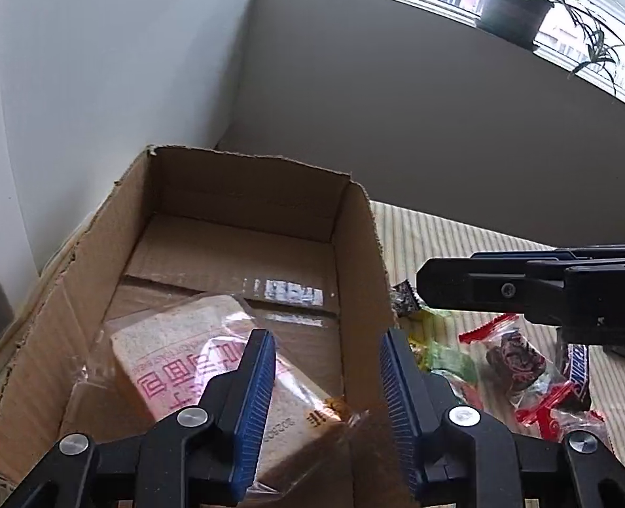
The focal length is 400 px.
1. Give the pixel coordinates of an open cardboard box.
(362, 247)
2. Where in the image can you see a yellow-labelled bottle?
Not in this picture
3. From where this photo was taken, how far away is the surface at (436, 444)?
72 millimeters
